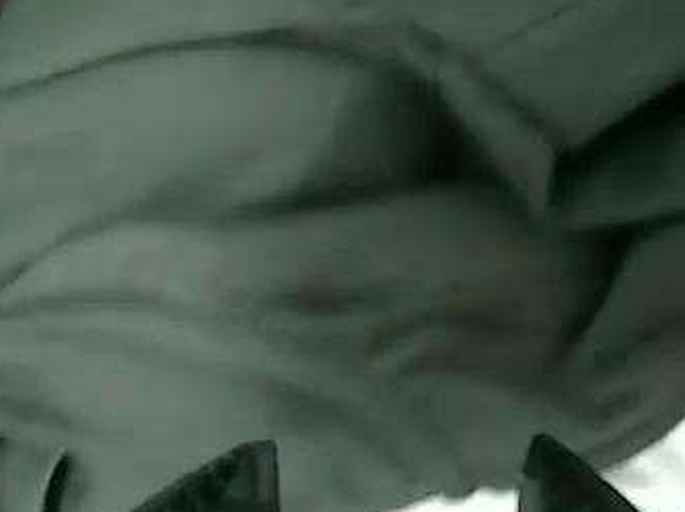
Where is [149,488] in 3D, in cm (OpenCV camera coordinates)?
(-3.3, 3.9, 15.5)

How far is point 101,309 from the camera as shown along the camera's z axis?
0.465ft

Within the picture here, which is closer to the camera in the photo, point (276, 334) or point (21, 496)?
point (276, 334)

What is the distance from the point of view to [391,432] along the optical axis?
0.13 m

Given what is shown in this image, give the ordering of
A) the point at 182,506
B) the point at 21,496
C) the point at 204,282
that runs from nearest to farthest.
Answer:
the point at 182,506, the point at 204,282, the point at 21,496

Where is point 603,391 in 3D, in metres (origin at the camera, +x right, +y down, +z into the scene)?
(0.040, 0.021, 0.141)

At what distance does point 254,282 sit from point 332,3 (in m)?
0.04

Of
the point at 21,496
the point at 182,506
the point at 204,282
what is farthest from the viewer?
the point at 21,496

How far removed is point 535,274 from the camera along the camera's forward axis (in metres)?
0.14

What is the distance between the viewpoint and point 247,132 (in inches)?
5.61

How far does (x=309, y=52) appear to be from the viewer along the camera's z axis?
0.14 m

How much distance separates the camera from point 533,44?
13.1cm

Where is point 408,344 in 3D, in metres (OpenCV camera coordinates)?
(0.010, 0.013, 0.136)

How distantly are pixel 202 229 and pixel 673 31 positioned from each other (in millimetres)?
72

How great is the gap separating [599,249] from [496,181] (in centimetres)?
1.8

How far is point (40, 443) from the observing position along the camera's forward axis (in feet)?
0.45

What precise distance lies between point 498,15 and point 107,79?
63mm

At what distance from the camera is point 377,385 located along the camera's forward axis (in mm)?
134

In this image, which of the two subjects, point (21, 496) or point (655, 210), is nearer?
point (655, 210)

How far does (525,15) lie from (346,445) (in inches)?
2.59

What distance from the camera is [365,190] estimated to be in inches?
5.52

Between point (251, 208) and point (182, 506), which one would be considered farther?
point (251, 208)
